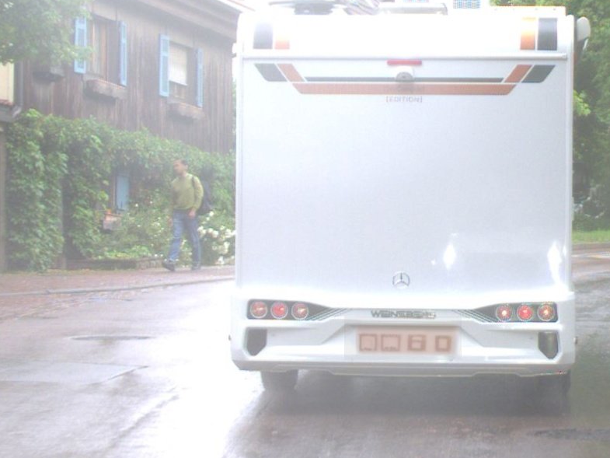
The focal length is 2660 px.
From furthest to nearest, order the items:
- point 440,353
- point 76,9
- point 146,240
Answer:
point 146,240
point 76,9
point 440,353

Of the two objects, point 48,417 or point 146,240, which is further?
point 146,240

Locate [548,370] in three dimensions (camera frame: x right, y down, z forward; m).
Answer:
(1.54, 0.89, 16.77)

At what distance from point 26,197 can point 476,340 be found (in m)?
26.4

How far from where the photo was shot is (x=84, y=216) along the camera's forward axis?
44.0 meters

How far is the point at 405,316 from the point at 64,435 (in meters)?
2.45

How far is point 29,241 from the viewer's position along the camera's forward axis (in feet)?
140

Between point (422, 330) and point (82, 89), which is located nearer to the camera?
point (422, 330)

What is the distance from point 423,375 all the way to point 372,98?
1772mm

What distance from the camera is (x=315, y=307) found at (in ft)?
55.3

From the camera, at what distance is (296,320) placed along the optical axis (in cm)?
1692

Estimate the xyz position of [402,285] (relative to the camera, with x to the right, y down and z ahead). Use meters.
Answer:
(0.62, 0.36, 16.93)

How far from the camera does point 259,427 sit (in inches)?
662

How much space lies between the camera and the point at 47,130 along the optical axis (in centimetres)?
4285

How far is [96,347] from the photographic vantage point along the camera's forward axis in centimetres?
2311

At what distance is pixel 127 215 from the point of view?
46.2 m

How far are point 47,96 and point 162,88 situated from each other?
5.79m

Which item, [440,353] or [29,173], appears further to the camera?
[29,173]

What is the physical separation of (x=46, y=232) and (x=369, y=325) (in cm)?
2630

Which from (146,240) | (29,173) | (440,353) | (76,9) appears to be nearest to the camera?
(440,353)

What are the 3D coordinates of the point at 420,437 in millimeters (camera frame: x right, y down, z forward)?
(729, 1304, 16772)

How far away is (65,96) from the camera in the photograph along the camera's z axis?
44.2 meters

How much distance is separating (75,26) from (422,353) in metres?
21.6
